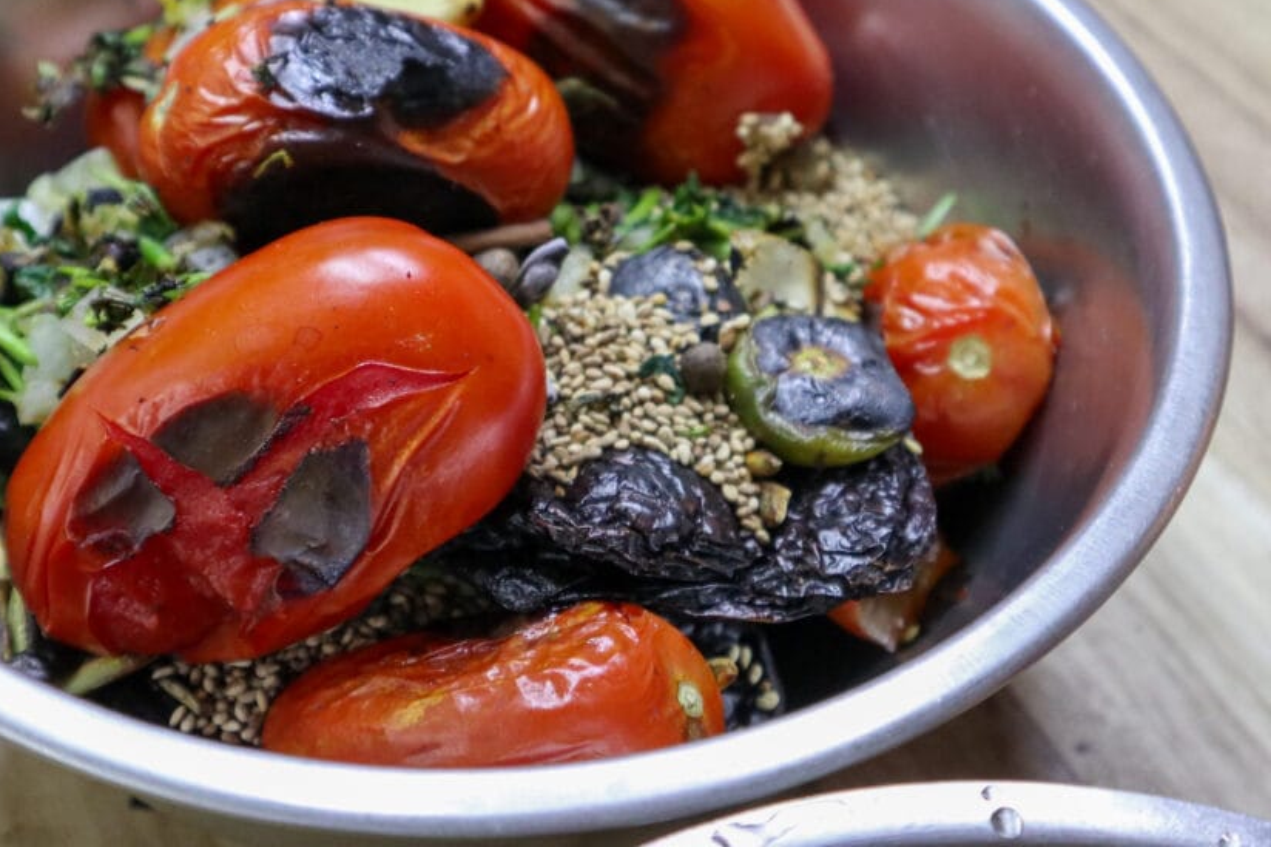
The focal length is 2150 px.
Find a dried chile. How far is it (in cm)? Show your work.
Location: (693, 556)
Edge pixels: (441, 556), (935, 531)
Apparent size = √((935 − 441)² + (556 − 531)²) = 495 px
True size ≈ 6.4 cm
Distance = focal length × true size ÷ apparent size = 2150 × 6.4 ÷ 495 = 27.8 cm
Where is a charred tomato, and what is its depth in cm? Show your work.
Location: (276, 446)
Edge pixels: (25, 597), (512, 304)
Apparent size = √((512 − 25)² + (597 − 304)²) = 568 px
True size ≈ 7.0 cm
Distance = focal length × true size ÷ apparent size = 2150 × 7.0 ÷ 568 = 26.5 cm
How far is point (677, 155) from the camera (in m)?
0.34
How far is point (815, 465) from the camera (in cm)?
28.8
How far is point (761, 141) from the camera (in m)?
0.33
